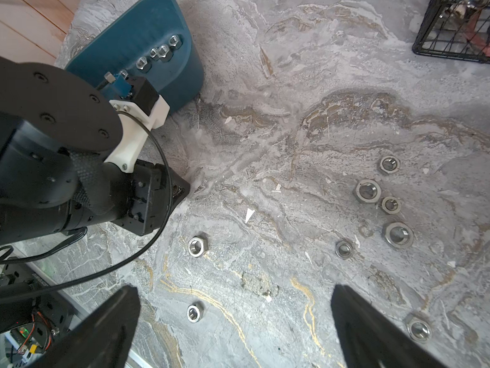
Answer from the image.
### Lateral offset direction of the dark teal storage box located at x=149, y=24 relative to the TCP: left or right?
Left

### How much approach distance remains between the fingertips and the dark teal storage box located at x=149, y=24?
36.4cm

